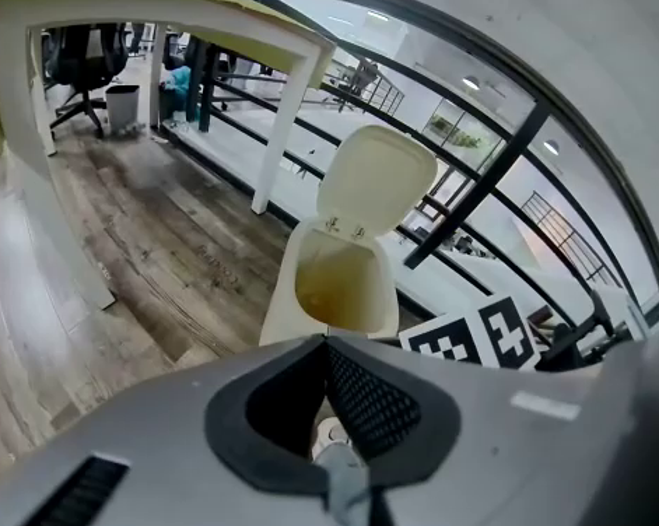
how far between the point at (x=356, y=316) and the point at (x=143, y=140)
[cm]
About 152.7 centimetres.
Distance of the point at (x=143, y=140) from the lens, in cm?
88.7 centimetres or so.
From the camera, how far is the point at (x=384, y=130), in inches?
Close to 11.2 inches.
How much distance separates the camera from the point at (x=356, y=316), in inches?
Its depth is about 20.7 inches.
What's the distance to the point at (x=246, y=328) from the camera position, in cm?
Close to 63.1 centimetres.
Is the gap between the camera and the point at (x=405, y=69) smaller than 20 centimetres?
nope
